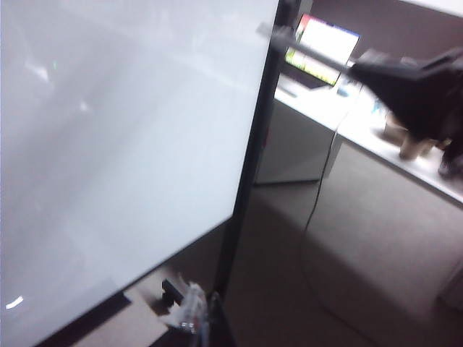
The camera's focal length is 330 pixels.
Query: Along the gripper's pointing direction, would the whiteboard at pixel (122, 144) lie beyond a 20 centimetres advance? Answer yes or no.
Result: yes
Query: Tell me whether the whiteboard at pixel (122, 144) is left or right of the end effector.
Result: left
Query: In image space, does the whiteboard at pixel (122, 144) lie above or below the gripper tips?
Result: above
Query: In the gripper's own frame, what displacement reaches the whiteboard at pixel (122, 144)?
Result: left 14.9 centimetres, down 10.1 centimetres, forward 34.1 centimetres
